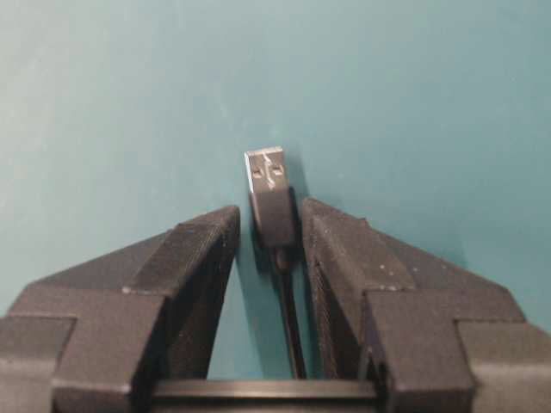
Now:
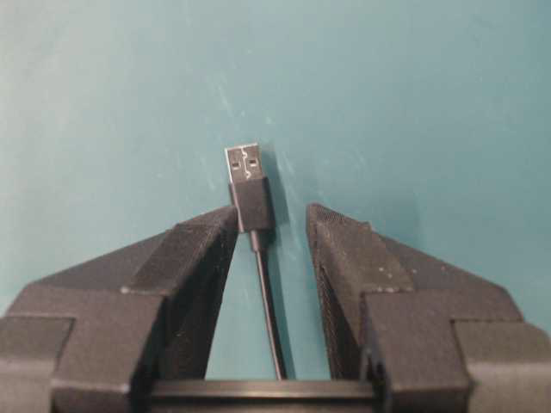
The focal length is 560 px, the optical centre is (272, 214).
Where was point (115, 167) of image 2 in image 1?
[115, 127]
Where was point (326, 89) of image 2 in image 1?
[373, 30]
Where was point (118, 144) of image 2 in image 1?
[118, 100]
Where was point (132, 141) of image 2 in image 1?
[134, 96]
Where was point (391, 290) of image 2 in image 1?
on the gripper
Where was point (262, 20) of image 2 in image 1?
out of view
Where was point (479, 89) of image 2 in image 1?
out of view
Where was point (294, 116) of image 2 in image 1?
[332, 63]
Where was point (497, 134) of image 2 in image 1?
out of view
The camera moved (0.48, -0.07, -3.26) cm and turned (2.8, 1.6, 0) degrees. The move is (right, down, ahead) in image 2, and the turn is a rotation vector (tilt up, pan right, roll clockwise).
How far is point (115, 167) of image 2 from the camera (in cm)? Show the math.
In image 1: (115, 127)
Lens distortion: small
Corrected for the turn = (115, 127) rotated by (-2.8, -1.6, 0) degrees = (99, 154)
Disparity in x = 99 - 115 = -16 px
Pixels from centre = 99 - 272 = -173 px
Depth = (focal length × move right - pixels from centre × move ahead) / disparity = (560 × 0.48 - (-173) × (-3.26)) / (-16) = (268.8 - 563.98) / (-16) = -295.18 / (-16) = 18.4 cm
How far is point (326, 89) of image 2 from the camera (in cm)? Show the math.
In image 1: (373, 30)
Lens distortion: small
Corrected for the turn = (373, 30) rotated by (-2.8, -1.6, 0) degrees = (356, 61)
Disparity in x = 356 - 326 = 30 px
Pixels from centre = 356 - 272 = 84 px
Depth = (focal length × move right - pixels from centre × move ahead) / disparity = (560 × 0.48 - 84 × (-3.26)) / 30 = (268.8 - (-273.84)) / 30 = 542.64 / 30 = 18.1 cm
